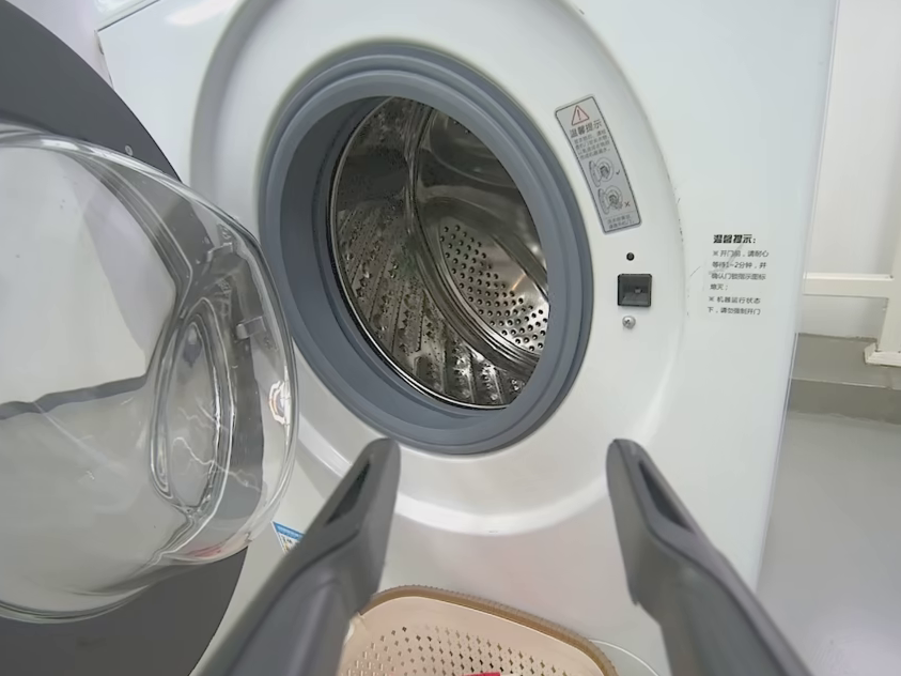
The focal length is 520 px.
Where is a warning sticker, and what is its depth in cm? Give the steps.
Pixel: (579, 117)
Edge pixels: (574, 103), (626, 228)
Size in the image = sqrt((626 - 574)**2 + (228 - 103)**2) = 135 px
Physical size ~ 8.4 cm
Distance from the camera = focal length * physical size / size in the image = 520 * 8.4 / 135 = 32.4 cm
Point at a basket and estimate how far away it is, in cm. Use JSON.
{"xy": [428, 633], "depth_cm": 60.3}
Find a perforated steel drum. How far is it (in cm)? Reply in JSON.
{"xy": [437, 250], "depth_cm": 87.0}
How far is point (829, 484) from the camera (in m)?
0.89
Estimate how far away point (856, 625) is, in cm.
64.5
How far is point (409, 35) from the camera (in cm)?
35.5
